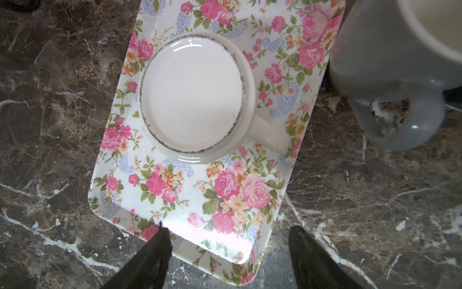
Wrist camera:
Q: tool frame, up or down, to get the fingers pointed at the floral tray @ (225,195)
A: Down.
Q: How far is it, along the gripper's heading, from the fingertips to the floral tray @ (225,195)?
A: 3.0in.
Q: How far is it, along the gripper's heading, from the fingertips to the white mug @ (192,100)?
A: 1.6in.
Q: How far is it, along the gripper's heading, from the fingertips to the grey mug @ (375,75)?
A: 1.7in.
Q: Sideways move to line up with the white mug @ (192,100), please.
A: 0.9in left.
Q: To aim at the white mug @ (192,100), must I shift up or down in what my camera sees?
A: Up.
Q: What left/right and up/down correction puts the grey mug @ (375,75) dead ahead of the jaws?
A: 3.6in right, 3.1in up.
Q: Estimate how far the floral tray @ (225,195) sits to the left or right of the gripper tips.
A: 0.2in left.
